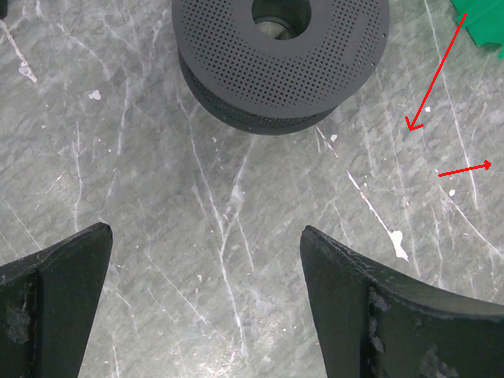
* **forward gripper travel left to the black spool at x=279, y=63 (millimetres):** 199
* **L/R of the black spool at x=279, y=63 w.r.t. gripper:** right
